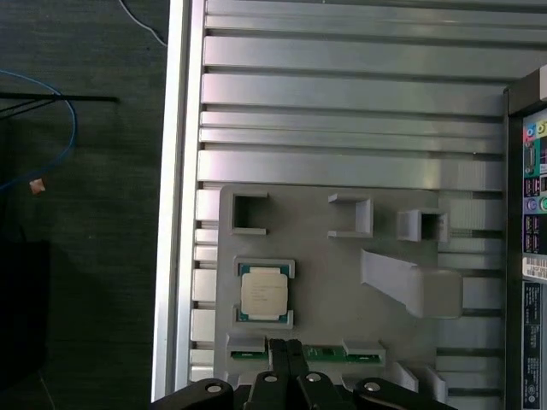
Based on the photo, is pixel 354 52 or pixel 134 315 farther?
pixel 134 315

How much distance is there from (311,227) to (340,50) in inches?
7.28

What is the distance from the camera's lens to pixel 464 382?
0.34 metres

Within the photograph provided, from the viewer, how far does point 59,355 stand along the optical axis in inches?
45.26

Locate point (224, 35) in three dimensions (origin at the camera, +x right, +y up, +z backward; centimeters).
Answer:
(-5.2, 18.1, -35.0)

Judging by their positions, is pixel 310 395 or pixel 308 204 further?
pixel 308 204

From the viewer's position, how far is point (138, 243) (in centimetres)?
117.6

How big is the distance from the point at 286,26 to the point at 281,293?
10.64 inches

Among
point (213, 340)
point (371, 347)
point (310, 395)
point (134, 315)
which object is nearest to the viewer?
point (310, 395)

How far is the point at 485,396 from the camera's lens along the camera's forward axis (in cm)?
33.5

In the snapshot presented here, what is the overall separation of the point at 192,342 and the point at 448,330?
0.26 meters

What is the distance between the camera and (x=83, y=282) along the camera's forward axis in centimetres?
116.4

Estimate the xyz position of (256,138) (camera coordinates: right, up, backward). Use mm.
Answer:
(-17, 71, -343)

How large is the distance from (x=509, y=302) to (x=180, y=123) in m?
0.37

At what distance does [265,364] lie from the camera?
0.32 metres

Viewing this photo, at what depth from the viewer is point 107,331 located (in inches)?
45.49

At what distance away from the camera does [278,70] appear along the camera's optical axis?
348mm

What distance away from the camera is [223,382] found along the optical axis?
0.10 meters

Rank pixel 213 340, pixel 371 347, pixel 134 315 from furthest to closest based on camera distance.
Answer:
pixel 134 315
pixel 213 340
pixel 371 347

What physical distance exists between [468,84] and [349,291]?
0.811ft

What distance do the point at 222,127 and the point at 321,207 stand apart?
0.13 meters

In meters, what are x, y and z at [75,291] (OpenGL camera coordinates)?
(-0.687, -0.286, -1.161)

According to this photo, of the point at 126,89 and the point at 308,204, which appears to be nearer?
the point at 308,204
